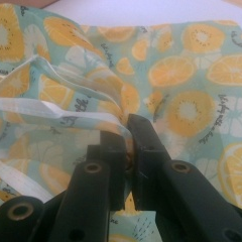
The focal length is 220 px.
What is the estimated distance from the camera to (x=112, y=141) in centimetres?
8.8

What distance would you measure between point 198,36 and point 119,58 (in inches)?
3.67

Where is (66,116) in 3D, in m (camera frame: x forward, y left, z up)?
(0.118, 0.029, 0.002)

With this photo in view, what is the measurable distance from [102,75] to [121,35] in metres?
0.132

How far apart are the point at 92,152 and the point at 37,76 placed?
0.103m

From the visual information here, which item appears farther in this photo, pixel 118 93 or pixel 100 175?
pixel 118 93

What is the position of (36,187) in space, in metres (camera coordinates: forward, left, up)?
(0.147, 0.058, -0.046)

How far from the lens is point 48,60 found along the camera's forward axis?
6.59 inches

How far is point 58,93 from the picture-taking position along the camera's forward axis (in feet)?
0.503

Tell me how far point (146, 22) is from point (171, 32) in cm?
5.8

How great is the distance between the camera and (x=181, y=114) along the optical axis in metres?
0.208

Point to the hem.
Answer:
(42,107)

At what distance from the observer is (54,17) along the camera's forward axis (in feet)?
0.575

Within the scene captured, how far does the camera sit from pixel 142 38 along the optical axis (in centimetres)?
27.8

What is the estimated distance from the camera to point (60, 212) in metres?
0.053

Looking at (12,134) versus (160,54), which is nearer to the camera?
(12,134)

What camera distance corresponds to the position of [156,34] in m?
0.278

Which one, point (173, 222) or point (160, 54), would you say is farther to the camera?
point (160, 54)
